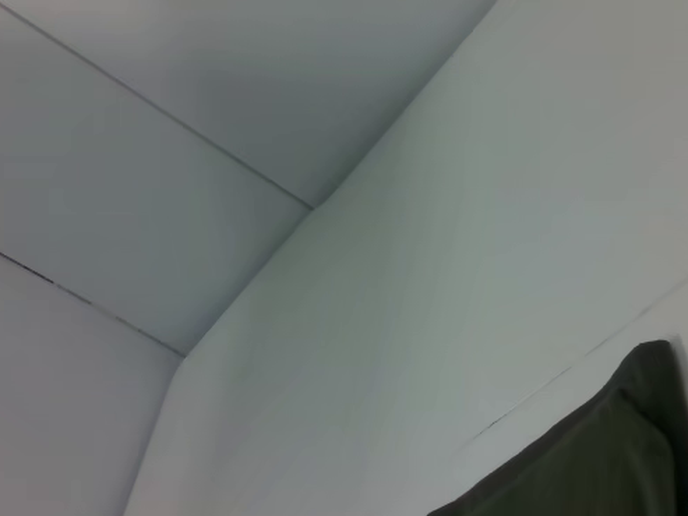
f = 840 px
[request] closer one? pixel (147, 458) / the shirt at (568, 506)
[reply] the shirt at (568, 506)
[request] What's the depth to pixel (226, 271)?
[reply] 121.7 centimeters
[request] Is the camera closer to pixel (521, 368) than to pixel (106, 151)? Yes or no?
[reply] yes
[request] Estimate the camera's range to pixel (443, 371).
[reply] 57.2 centimeters
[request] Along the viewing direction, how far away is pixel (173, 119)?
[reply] 105.9 centimeters
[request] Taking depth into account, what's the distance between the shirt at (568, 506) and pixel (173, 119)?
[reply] 79.5 centimeters
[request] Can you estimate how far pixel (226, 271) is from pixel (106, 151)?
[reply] 24.2 centimeters
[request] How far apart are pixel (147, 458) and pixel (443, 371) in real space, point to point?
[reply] 72.5 centimeters
